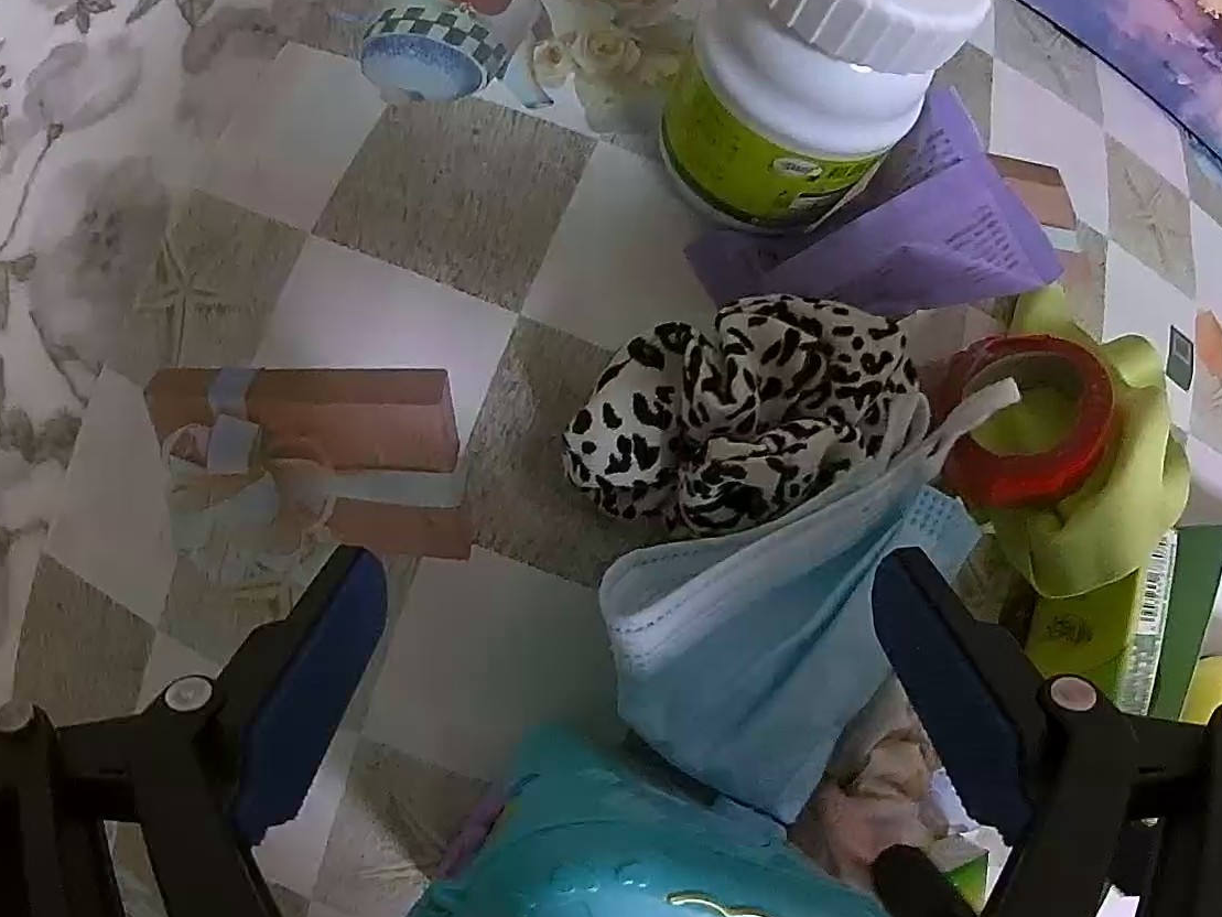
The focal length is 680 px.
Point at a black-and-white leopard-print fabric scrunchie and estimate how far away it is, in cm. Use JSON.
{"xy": [711, 432], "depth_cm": 14.6}
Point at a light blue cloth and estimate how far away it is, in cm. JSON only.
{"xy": [747, 646], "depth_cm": 13.3}
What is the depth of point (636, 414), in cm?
15.1
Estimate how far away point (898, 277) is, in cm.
16.6
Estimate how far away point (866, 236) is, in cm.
15.8
